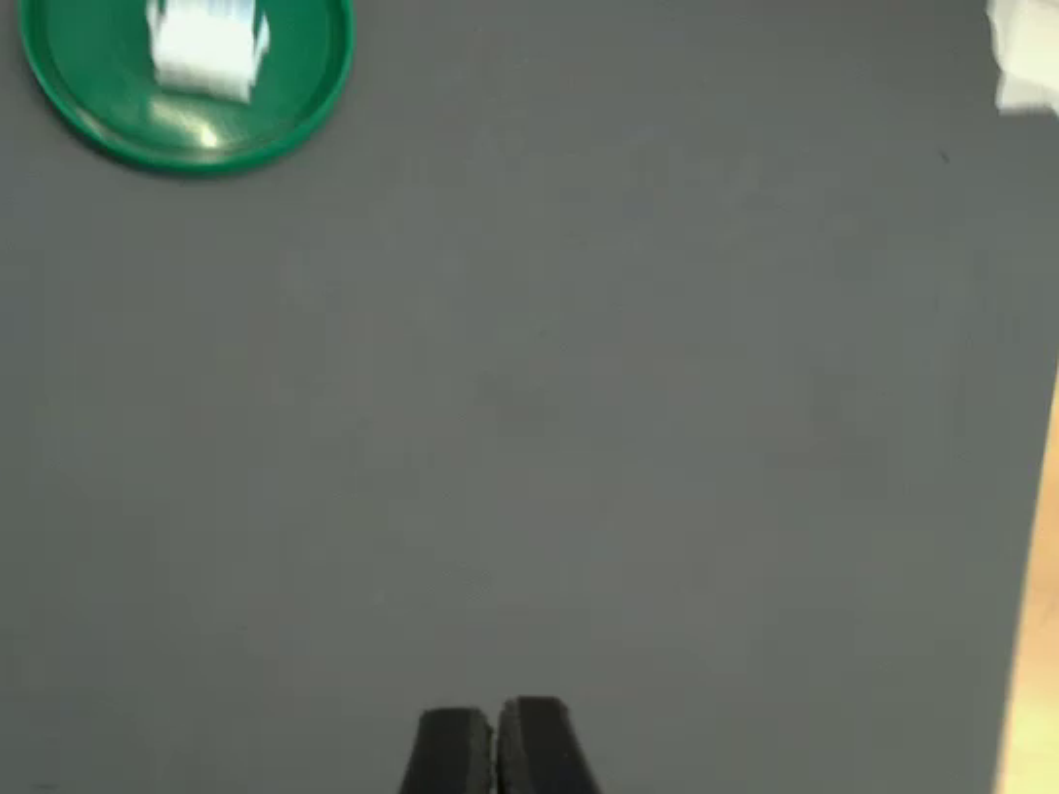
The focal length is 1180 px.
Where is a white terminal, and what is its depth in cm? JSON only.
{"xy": [209, 45], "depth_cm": 31.8}
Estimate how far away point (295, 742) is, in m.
0.284
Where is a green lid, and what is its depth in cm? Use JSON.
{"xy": [106, 96], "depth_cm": 31.4}
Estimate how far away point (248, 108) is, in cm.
32.1
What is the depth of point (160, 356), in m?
0.302
